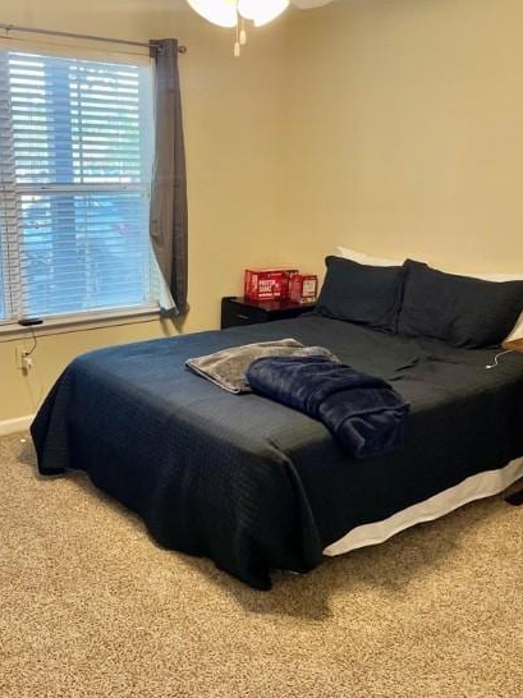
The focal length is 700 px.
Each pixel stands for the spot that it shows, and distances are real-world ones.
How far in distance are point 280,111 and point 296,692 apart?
3.72 metres

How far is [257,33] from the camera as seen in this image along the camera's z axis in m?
4.48

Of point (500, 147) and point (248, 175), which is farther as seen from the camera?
point (248, 175)

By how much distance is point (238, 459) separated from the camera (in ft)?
7.88

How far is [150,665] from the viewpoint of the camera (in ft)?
6.95

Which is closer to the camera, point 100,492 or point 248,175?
point 100,492

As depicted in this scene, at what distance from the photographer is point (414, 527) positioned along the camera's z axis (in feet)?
9.84

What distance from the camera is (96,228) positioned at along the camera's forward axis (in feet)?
13.3

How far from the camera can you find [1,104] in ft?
11.6

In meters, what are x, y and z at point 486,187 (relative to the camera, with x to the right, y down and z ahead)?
(1.20, -0.86, 3.78)

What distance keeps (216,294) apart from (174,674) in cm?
289

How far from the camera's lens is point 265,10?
251 centimetres

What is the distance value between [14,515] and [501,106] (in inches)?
122

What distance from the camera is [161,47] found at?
13.0ft

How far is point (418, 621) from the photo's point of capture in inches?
93.7

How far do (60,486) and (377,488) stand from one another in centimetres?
151

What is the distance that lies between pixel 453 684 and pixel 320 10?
3.89 m

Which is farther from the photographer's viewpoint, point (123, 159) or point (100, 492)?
point (123, 159)

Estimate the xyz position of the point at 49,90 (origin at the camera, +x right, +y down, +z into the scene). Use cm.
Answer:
(-115, -140, 372)

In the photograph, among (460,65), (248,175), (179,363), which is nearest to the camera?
(179,363)

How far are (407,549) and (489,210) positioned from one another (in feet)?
6.31

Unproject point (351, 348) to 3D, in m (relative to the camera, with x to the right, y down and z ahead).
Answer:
(0.45, 0.00, 3.53)

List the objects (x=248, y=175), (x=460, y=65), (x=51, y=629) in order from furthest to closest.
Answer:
(x=248, y=175)
(x=460, y=65)
(x=51, y=629)
